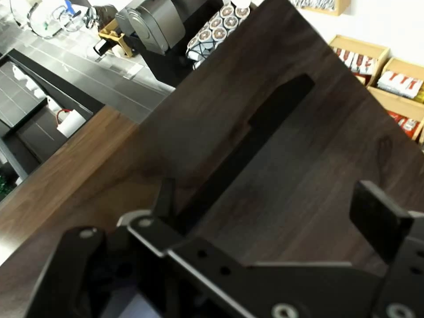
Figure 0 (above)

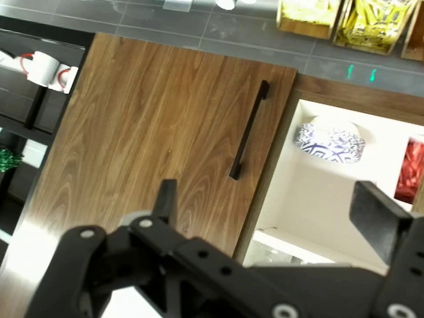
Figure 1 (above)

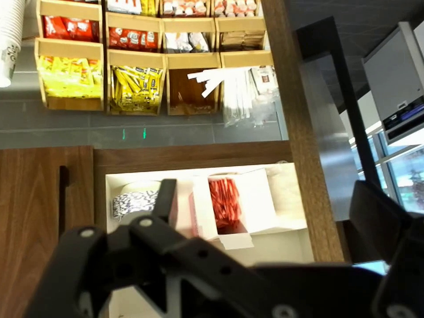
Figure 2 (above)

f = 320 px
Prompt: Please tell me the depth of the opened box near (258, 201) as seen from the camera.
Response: About 72 cm.

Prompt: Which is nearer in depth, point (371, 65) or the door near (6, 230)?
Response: The door near (6, 230).

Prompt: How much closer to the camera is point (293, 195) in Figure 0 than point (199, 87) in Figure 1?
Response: 59 cm.

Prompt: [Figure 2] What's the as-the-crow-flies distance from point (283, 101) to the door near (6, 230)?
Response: About 56 cm.

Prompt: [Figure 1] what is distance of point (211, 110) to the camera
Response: About 76 cm.

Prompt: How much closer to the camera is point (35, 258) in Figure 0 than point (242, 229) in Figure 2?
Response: 55 cm.

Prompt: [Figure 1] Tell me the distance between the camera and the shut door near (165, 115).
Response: About 79 cm.

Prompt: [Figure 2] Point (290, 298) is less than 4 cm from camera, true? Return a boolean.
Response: False

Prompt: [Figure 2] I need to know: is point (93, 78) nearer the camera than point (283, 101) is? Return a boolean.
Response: False

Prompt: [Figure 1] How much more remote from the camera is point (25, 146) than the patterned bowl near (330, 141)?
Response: About 39 cm.

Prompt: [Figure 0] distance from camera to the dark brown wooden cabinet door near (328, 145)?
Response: About 19 cm.

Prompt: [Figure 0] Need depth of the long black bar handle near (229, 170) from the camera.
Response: About 18 cm.

